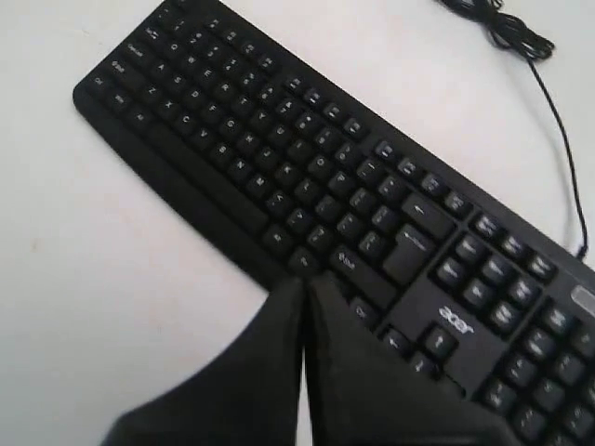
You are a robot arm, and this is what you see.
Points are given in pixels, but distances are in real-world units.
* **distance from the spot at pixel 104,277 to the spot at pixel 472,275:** 9.8 in
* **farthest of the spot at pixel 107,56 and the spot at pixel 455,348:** the spot at pixel 107,56
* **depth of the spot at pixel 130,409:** 11.8 in
